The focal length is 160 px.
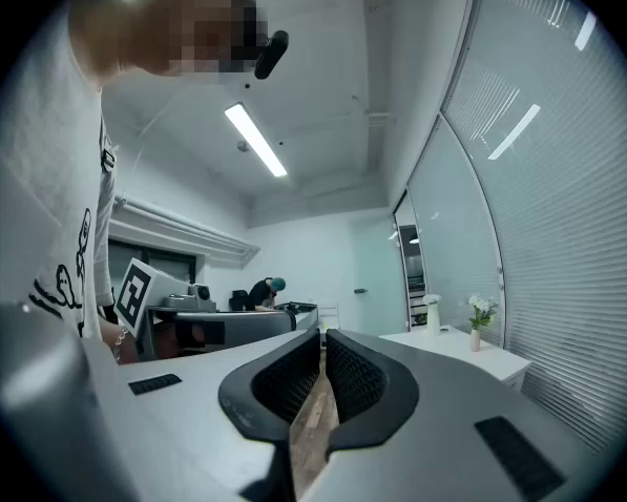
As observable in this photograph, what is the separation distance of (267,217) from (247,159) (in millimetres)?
1326

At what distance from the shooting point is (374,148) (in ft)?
8.30

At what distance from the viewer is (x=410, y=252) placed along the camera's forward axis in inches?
103.46

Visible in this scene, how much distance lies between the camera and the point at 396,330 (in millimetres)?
2395

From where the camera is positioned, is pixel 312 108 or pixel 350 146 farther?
pixel 350 146

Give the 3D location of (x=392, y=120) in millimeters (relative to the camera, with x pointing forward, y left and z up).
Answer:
(1697, -1079, 1844)

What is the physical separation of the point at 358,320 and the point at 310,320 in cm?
88.7

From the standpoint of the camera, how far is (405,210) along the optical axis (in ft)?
8.32

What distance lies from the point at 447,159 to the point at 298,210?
9.064 ft

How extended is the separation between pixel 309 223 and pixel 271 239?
89.1 centimetres

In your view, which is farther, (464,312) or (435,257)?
(435,257)

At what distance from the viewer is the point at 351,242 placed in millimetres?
2877

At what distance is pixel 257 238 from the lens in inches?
135.61

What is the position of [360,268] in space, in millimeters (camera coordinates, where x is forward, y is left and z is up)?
(2745, -842, -312)

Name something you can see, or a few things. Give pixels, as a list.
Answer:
- table (468, 356)

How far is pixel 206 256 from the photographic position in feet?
8.23

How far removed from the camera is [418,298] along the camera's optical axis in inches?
99.02

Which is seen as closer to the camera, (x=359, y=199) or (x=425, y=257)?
(x=425, y=257)
